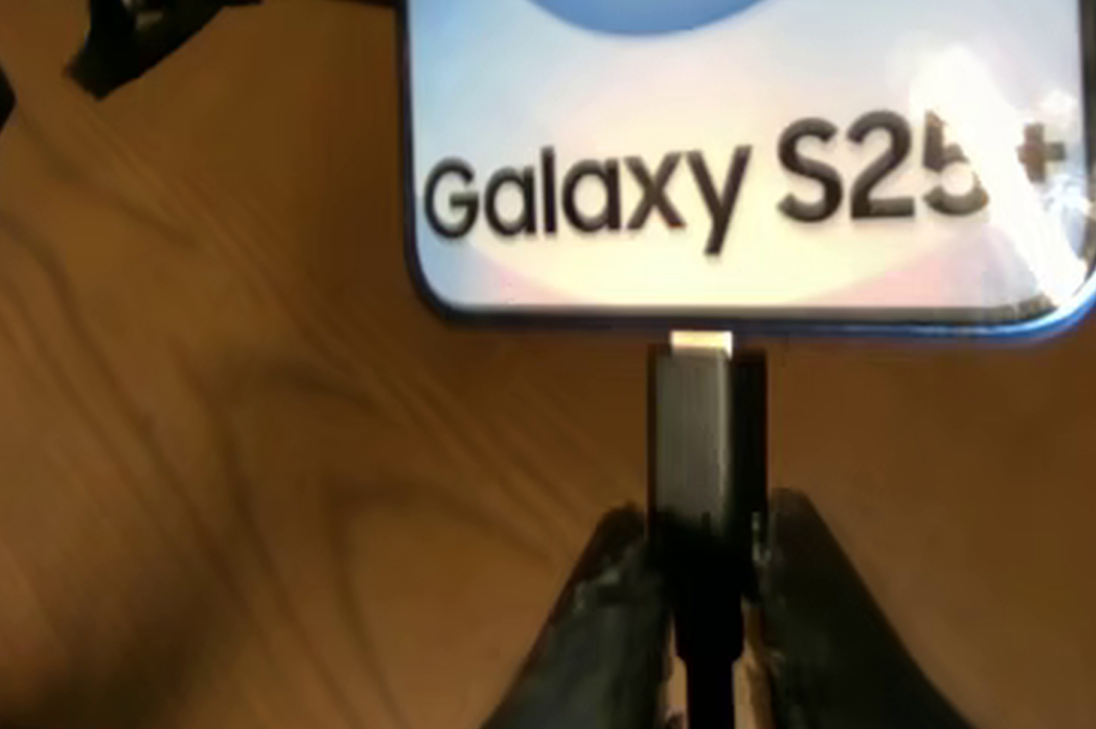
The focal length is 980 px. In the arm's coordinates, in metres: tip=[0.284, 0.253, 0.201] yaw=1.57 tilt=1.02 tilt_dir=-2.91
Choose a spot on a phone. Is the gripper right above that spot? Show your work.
Phone: pixel (769, 115)
Going straight down, the gripper lands at: (680, 589)
Error right in the picture ~ 0.017 m
Error up in the picture ~ 0.035 m
Picture right, in the arm's axes = (cos(yaw), sin(yaw)) = (cos(1.57), sin(1.57)) = (0.001, 1.000)
Picture up, in the arm's axes = (-sin(yaw), cos(yaw)) = (-1.000, 0.001)
Move = error right * picture right + error up * picture up = 0.017 * (0.001, 1.000) + 0.035 * (-1.000, 0.001) = (-0.035, 0.017) m
Goal = tip + move = (0.284, 0.253) + (-0.035, 0.017) = (0.249, 0.270) m
Length of the move = sqrt((-0.035)**2 + 0.017**2) = 0.039 m
Lined up (within 0.02 m)? 0.039 >= 0.02, so no
